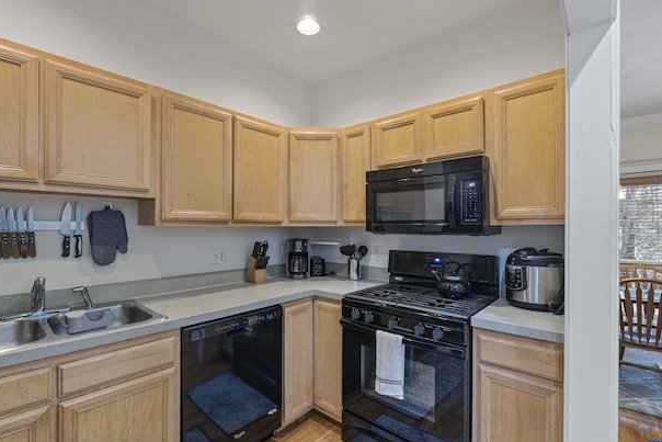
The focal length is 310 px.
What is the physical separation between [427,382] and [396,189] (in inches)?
46.6

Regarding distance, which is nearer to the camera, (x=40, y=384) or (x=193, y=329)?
(x=40, y=384)

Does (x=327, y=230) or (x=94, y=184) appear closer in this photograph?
(x=94, y=184)

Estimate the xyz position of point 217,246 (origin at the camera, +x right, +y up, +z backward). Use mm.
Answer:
(-886, -199, -2401)

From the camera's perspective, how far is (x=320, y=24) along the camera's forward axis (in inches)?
86.3

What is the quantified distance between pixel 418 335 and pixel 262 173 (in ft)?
5.06

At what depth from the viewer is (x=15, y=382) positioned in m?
1.13

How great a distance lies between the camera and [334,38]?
2.36 m

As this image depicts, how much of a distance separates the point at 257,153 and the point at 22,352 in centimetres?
162

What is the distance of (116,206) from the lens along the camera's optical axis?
6.30 feet

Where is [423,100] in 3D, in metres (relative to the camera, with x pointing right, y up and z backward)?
(0.73, 0.94, -2.40)

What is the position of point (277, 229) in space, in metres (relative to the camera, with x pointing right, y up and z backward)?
(-0.49, -0.08, -2.85)

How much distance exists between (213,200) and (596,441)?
2233 mm

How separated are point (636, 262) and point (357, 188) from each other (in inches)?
169

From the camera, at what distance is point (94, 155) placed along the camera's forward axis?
62.4 inches

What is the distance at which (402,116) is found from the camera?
2.16 metres

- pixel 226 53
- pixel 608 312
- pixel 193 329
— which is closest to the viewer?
pixel 608 312

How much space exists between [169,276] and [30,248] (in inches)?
28.5

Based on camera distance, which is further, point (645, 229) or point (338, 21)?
point (645, 229)

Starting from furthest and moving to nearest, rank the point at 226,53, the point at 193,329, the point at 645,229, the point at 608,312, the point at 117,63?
the point at 645,229 → the point at 226,53 → the point at 117,63 → the point at 193,329 → the point at 608,312

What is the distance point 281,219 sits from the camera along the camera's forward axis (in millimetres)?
2430

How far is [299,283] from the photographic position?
242 cm

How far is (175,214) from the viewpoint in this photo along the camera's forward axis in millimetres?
1856
